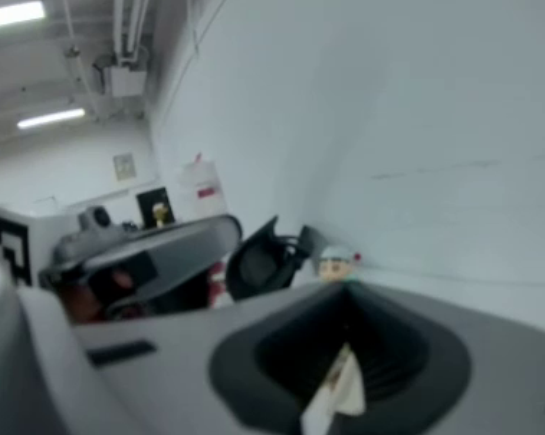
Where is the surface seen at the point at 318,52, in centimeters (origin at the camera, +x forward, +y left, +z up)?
(54.6, -11.3, 51.5)

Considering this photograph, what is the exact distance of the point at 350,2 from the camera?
38.8cm

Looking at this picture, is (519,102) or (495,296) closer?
(519,102)

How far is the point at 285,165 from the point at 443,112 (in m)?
0.65

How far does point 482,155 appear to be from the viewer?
29.3 centimetres

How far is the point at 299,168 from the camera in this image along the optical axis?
81.9cm

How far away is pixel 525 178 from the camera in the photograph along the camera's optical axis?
23.1 centimetres

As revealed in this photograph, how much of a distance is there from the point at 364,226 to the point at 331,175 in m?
0.20

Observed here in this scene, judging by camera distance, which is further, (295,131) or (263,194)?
(263,194)

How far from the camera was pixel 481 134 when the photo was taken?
27.9cm

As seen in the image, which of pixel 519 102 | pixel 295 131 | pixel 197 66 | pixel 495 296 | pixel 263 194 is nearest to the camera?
pixel 519 102

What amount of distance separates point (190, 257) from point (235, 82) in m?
1.15

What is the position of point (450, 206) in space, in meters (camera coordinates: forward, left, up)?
(0.395, -0.413, 0.011)

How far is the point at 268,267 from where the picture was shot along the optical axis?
0.68m

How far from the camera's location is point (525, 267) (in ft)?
0.92

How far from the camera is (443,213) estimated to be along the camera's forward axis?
0.42 meters

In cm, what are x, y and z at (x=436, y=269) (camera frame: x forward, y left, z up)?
(48.7, -43.6, -16.7)

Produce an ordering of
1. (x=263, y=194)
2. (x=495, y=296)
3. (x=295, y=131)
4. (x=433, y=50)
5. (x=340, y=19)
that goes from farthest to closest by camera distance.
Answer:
1. (x=263, y=194)
2. (x=295, y=131)
3. (x=340, y=19)
4. (x=495, y=296)
5. (x=433, y=50)

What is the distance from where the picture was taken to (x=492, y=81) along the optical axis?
0.707 ft

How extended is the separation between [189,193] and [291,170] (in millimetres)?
942

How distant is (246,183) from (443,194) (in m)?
1.03

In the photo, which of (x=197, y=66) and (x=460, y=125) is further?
(x=197, y=66)

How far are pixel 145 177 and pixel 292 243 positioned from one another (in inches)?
214.08
